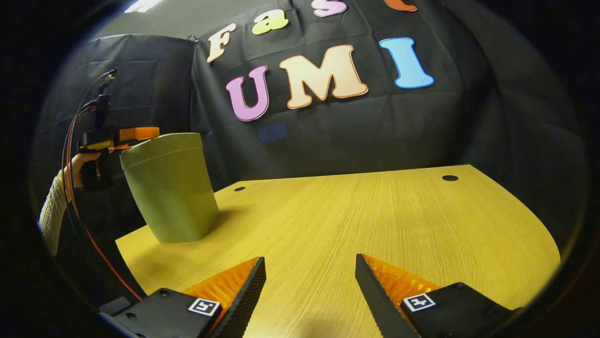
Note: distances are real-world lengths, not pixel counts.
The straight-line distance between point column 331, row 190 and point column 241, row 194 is 376mm.
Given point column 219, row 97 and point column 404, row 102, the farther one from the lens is point column 219, row 97.
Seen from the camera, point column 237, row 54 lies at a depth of 836mm.
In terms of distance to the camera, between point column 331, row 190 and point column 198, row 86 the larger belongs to point column 198, row 86.
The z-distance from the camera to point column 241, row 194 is 743mm.
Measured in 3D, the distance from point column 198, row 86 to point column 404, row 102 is 1173mm.
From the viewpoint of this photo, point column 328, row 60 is 654mm away.
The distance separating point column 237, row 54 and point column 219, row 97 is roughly 307mm.
